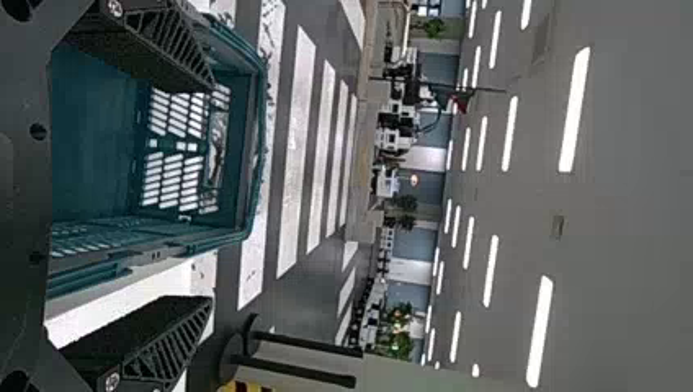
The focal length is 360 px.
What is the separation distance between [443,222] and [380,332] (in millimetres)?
5395

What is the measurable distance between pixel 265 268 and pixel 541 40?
15.801ft

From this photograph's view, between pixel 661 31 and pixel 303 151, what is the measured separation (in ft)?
9.763

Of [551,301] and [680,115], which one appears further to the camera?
[551,301]

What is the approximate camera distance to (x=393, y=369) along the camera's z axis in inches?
110.78

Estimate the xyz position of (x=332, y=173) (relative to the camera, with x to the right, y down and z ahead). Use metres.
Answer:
(-0.197, -0.287, 4.991)

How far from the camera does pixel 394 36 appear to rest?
964.3 centimetres

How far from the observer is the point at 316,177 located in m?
4.158

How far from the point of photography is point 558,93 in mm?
4205

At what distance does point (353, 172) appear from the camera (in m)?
6.755

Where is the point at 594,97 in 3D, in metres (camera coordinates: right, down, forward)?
(2.357, -0.928, 3.346)

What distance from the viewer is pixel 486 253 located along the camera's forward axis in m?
6.710

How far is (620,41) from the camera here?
3012mm

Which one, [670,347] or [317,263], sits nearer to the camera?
[670,347]

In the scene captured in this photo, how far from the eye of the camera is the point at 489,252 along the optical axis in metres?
6.454

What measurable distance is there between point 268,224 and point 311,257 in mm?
1615

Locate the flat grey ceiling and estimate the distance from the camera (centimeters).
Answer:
[628, 203], 263.1 centimeters

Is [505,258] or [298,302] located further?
[505,258]
